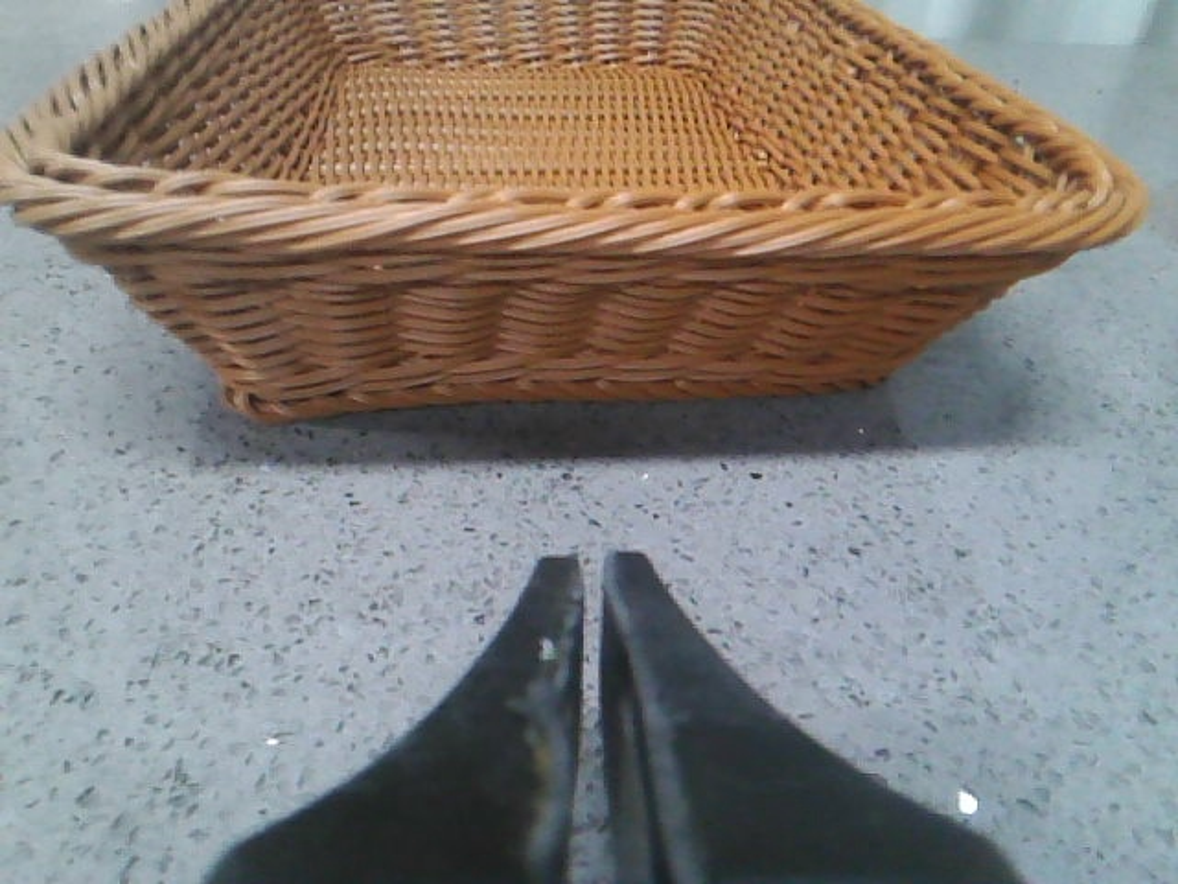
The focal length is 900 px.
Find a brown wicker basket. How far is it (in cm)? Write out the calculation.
Position in the image: (381, 203)
Opposite edges: (17, 209), (1142, 209)
Size in pixels = 1142 - 17 = 1125 px
True size ≈ 21.6 cm
Depth = focal length · true size / size in pixels = 900 · 21.6 / 1125 = 17.3 cm
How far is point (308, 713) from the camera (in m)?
0.153
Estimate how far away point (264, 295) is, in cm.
18.2
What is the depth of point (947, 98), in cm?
26.2
